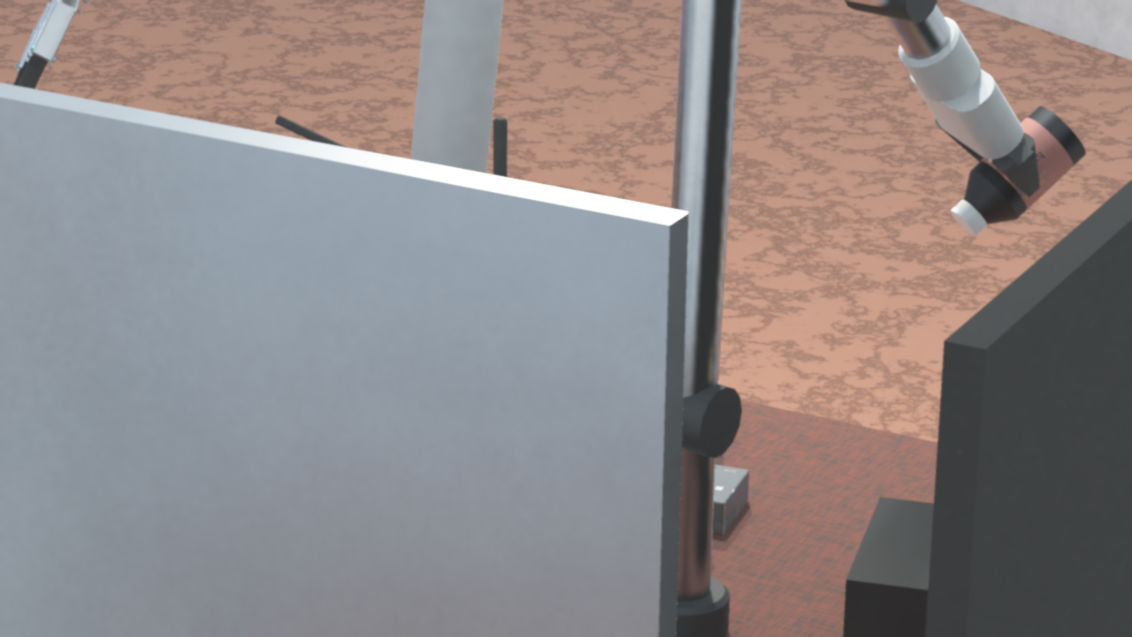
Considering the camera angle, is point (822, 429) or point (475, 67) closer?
point (475, 67)

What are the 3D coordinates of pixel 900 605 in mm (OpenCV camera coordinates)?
(237, 203, 2176)

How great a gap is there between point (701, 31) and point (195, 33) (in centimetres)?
438.8

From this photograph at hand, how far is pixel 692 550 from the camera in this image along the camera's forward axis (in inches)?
88.95

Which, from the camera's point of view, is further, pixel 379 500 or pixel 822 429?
pixel 822 429

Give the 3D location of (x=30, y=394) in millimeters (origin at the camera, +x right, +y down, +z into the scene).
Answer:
(-287, 41, 1645)

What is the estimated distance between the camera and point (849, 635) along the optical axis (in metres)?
2.195

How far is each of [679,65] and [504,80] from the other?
157.18 inches

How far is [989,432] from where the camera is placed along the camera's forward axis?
4.553 feet

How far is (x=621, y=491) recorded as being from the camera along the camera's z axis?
1.481 metres

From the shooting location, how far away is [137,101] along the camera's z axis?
596.3 centimetres

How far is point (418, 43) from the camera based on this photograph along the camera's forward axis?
635.8cm

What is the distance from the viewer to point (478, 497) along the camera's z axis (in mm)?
1523

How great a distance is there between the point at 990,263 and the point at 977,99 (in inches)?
108.60

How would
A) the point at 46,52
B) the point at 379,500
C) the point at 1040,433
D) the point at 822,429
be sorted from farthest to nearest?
the point at 822,429
the point at 46,52
the point at 379,500
the point at 1040,433

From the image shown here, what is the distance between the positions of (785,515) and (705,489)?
10.52 inches

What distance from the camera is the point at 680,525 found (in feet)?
7.387
